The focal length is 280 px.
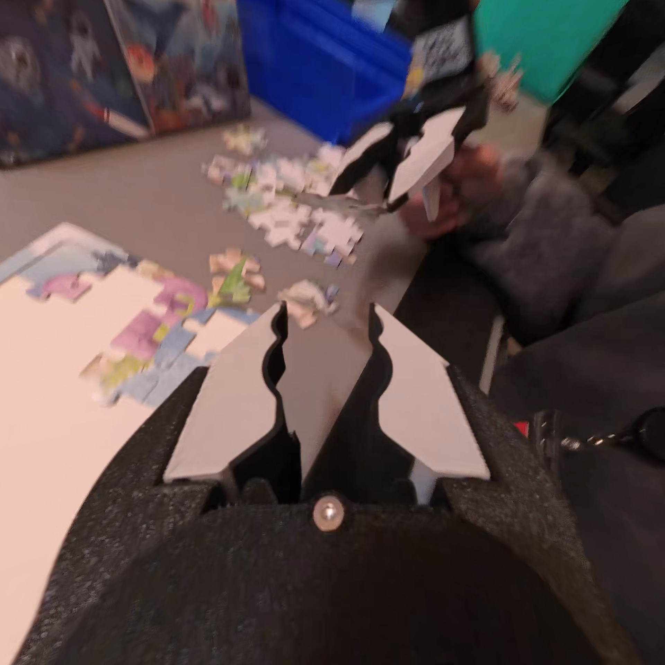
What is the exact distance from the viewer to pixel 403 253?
1.194 ft

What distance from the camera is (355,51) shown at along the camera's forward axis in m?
0.493

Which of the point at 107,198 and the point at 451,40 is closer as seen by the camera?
the point at 451,40

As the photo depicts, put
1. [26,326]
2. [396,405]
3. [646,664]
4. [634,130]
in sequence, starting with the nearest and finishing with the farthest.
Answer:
[396,405], [646,664], [26,326], [634,130]

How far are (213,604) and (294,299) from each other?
0.820ft

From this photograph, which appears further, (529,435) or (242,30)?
(242,30)

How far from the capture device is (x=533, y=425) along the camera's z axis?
223 millimetres

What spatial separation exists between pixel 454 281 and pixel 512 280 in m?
0.061

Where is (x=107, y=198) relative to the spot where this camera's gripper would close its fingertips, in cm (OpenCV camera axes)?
(-22.1, -11.7, 12.1)

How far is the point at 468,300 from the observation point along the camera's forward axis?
1.047 feet

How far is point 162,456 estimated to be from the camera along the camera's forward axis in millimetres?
65

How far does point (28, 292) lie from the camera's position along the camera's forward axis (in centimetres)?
21.1

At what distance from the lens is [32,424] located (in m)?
0.174

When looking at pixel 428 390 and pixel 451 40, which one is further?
pixel 451 40

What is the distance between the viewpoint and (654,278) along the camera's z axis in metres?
0.237

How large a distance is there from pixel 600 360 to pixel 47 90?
536 mm

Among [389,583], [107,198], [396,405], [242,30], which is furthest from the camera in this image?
[242,30]

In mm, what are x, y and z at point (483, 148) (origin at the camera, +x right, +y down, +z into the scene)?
(130, -158, 240)

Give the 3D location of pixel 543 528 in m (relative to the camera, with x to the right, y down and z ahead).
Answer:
(0.040, 0.037, 0.053)

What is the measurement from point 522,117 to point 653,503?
108.3cm

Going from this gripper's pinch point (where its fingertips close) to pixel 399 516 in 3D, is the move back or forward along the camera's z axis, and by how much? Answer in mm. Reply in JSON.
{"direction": "back", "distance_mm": 102}

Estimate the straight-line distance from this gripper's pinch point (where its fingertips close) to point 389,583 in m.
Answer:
0.122

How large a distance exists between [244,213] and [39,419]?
252 millimetres

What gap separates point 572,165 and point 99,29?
154.0cm

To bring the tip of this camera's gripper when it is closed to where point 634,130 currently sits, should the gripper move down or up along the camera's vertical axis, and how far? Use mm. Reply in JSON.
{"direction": "up", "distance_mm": 2143}

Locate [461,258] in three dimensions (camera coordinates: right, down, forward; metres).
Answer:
(0.167, -0.095, 0.362)

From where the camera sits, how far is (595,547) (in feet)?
0.525
